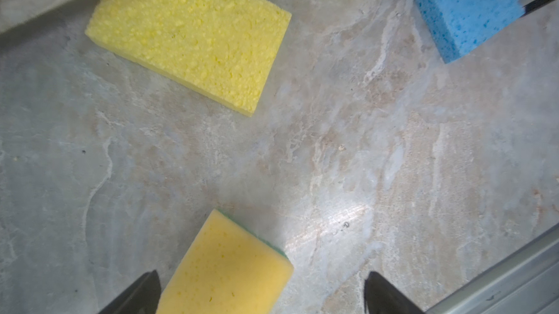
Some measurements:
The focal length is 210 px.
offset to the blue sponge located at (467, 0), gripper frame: 17.6 centimeters right, 12.0 centimeters up, 15.9 centimeters forward
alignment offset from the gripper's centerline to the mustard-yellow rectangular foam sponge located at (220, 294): 2.8 centimeters left, 5.4 centimeters down
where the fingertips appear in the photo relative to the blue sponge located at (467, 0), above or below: below
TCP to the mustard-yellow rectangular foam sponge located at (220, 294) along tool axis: 2.8 centimeters
